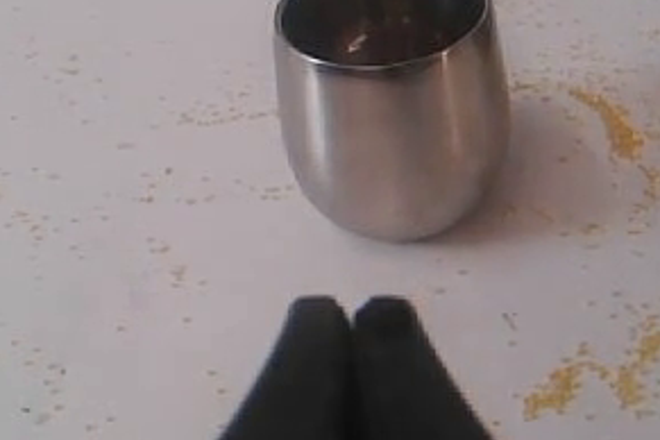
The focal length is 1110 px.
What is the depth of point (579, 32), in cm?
44.1
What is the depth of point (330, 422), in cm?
8.9
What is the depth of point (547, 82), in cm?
41.6
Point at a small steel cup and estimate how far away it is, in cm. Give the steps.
Position in the image: (386, 41)
Edge pixels: (279, 110), (506, 82)
Size in the image = sqrt((506 - 279)^2 + (110 - 82)^2) = 229 px
Real size ≈ 6.9 cm
Distance from the camera = focal length * real size / size in the image = 1110 * 6.9 / 229 = 33.4 cm
